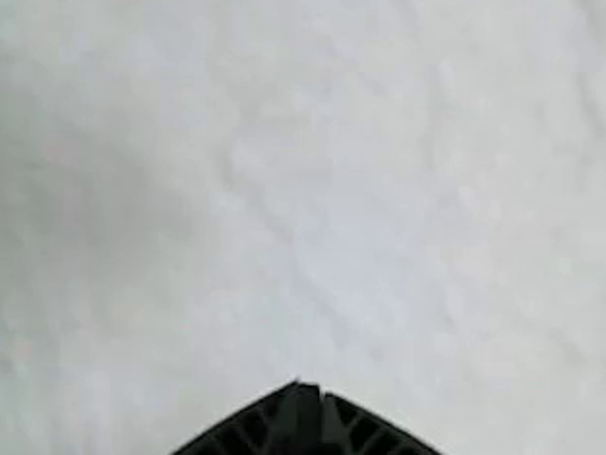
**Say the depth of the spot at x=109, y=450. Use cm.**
approximately 18.2 cm

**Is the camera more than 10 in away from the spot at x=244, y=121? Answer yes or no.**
no

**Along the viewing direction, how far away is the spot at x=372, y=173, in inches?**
approximately 6.4 in

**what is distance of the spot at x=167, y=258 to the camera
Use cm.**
approximately 17.1 cm

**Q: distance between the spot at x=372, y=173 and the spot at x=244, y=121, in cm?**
approximately 2.5 cm

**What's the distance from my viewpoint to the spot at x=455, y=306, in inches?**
approximately 6.6 in

